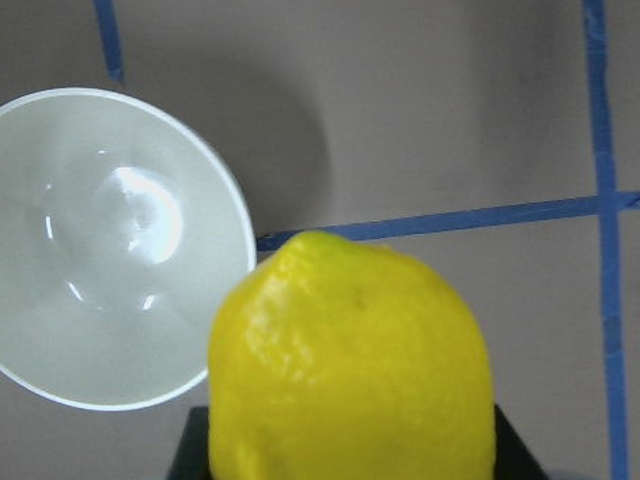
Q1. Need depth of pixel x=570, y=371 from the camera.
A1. about 14.1 in

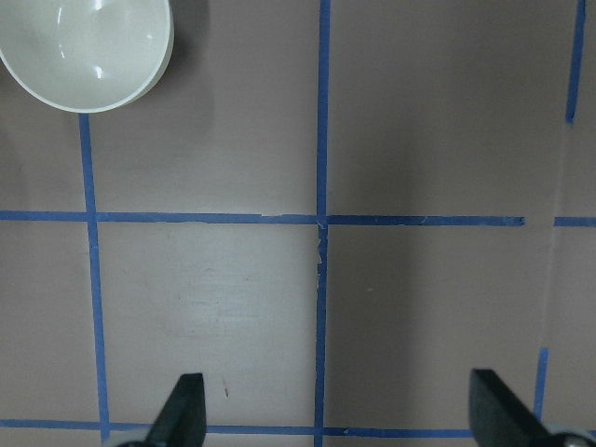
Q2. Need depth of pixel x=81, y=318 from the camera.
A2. about 18.4 in

